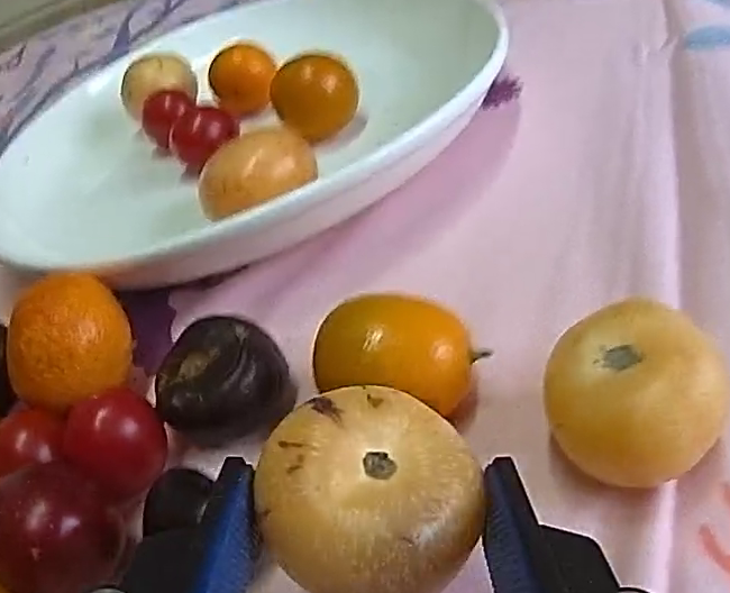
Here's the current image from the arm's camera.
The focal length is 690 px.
Which is farther away in this picture, the spot at <285, 291> or the spot at <355, 14>?
Answer: The spot at <355, 14> is further away.
Which is farther away in this picture, the spot at <209, 320> or the spot at <381, 400>?
Answer: The spot at <209, 320> is further away.
Which is farther away in this picture, the spot at <364, 546> or the spot at <695, 171>?
Answer: The spot at <695, 171> is further away.
How far does the camera sit from the spot at <656, 229>?
Answer: Close to 20.5 cm.
Roughly how far is the spot at <355, 14> from the spot at <209, 320> in the actual scene?
Answer: Close to 23.8 cm.
How far apart, point to point, are the spot at <381, 400> and the spot at <285, 291>?
Answer: My estimate is 11.7 cm.
